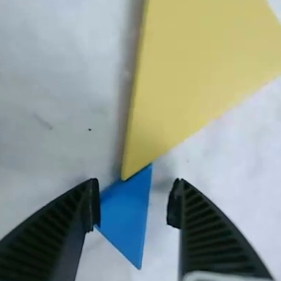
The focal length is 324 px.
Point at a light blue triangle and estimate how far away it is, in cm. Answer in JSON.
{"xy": [126, 215], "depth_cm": 11.7}
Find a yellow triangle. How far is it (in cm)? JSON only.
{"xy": [202, 64], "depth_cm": 9.6}
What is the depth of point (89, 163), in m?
0.118
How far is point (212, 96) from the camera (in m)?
0.099
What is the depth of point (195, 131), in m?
0.104
